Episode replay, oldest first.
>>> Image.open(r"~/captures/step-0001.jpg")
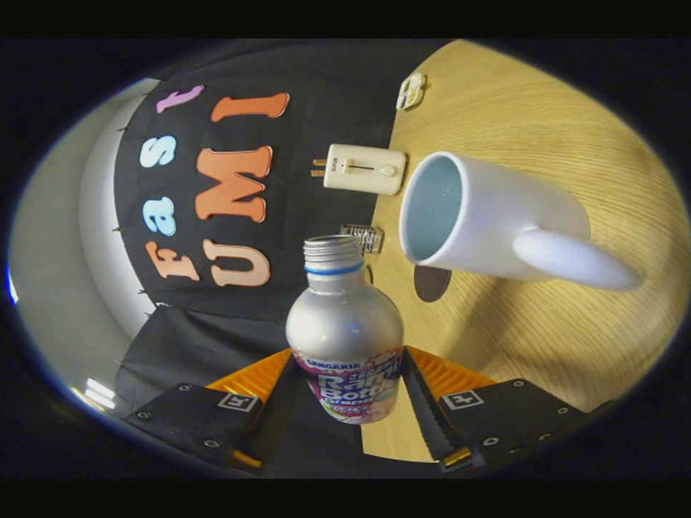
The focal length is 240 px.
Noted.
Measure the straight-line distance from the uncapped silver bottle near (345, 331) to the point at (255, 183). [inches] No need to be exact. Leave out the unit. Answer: 31
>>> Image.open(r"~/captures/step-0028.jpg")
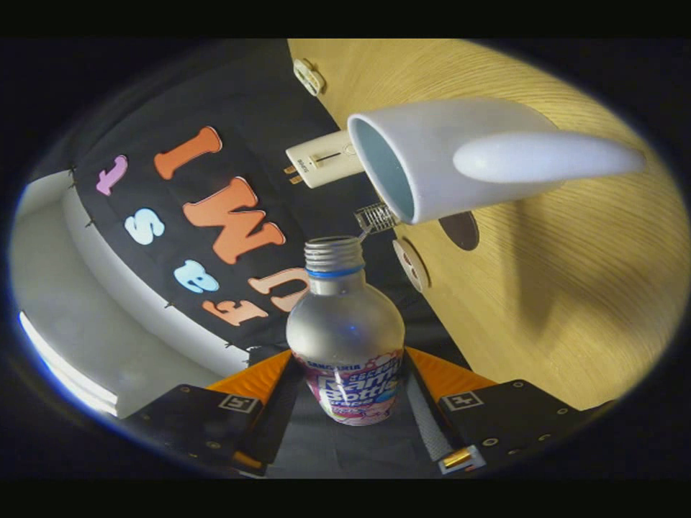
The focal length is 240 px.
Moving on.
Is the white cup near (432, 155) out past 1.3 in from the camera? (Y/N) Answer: Y
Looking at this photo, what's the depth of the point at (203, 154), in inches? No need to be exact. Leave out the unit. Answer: 24
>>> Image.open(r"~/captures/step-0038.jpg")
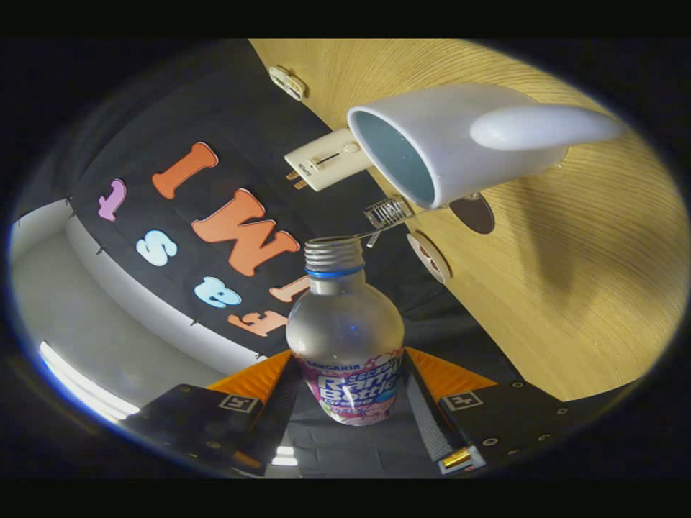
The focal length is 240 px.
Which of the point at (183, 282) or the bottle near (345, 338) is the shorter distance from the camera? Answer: bottle near (345, 338)
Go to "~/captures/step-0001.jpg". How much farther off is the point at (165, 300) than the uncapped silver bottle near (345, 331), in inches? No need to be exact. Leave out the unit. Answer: 38
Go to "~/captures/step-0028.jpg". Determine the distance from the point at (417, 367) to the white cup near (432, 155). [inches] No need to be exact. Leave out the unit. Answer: 4
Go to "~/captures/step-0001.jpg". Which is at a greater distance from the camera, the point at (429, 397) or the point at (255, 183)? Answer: point at (255, 183)
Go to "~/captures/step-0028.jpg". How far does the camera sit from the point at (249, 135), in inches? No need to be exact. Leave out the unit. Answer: 25
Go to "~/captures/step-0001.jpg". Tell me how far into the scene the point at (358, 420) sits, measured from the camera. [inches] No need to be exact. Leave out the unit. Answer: 5
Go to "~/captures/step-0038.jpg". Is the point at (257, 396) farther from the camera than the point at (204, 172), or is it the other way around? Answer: point at (204, 172)
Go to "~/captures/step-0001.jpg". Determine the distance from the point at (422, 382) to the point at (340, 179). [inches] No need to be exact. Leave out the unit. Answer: 17
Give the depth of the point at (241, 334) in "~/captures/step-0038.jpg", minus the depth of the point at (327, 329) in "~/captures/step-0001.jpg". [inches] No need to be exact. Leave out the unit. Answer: 40
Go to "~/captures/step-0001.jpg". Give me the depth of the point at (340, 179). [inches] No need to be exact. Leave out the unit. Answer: 17
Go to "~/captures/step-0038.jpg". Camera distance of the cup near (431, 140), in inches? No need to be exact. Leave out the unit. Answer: 3
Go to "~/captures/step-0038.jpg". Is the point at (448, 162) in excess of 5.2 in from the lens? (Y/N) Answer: N
